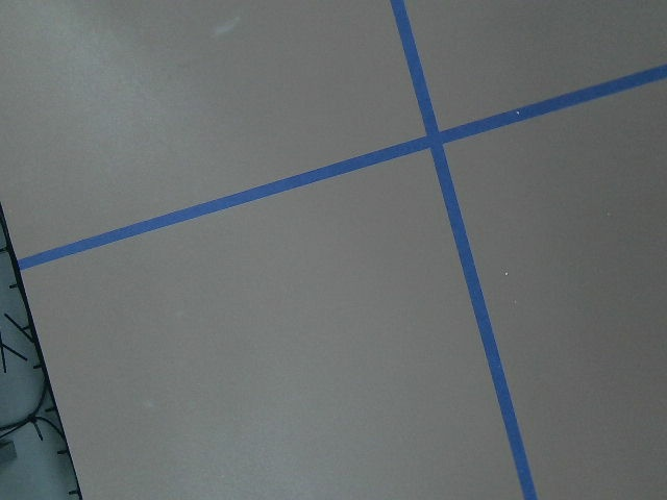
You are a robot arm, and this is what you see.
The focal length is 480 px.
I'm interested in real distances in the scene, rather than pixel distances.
The distance separating the spot at pixel (625,280) and the spot at pixel (447,19) is roughly 0.245 m.
A string stretched from the spot at pixel (138,119) to the spot at pixel (84,290) would measure 0.164 m.
The range from the camera to the spot at pixel (138,119) is 0.427 m.
Comparing the spot at pixel (84,290) and the spot at pixel (510,75), the more distant object is the spot at pixel (84,290).
Along the camera's viewing axis, the spot at pixel (364,439) is 0.414 m out.
The spot at pixel (625,280) lies at roughly 0.370 m from the camera.
